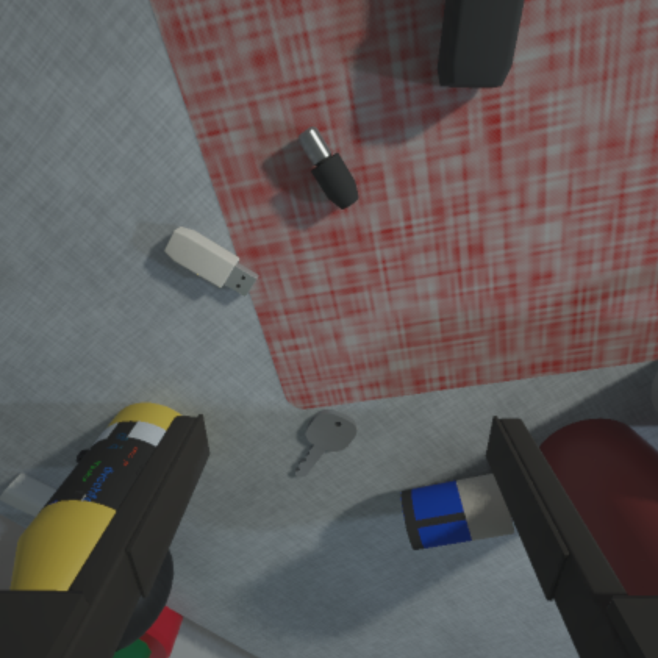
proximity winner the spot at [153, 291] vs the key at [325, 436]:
the spot at [153, 291]
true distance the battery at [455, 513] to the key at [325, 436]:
8.8 cm
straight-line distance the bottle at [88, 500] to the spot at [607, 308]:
26.3 cm
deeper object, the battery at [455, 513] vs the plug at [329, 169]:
the battery
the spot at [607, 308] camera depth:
18.5 cm
